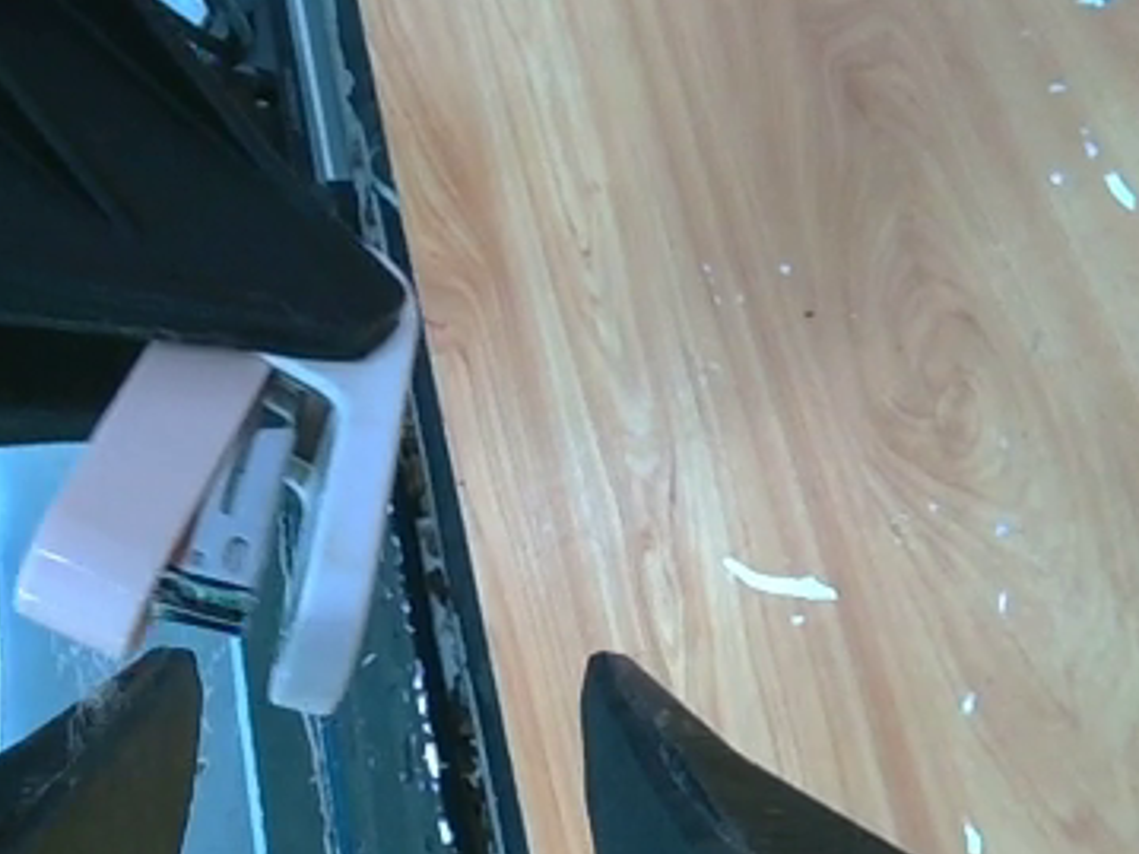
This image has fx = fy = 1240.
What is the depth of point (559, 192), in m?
0.36
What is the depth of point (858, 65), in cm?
27.8
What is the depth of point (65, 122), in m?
0.16
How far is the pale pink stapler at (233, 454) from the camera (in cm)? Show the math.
Actual size ~ 3.8 cm
Endpoints: (103, 416), (389, 500)
Size in pixels = sqrt((389 - 103)**2 + (500 - 416)**2) = 298 px
Distance from the camera = focal length * actual size / size in pixels = 1240 * 3.8 / 298 = 15.8 cm
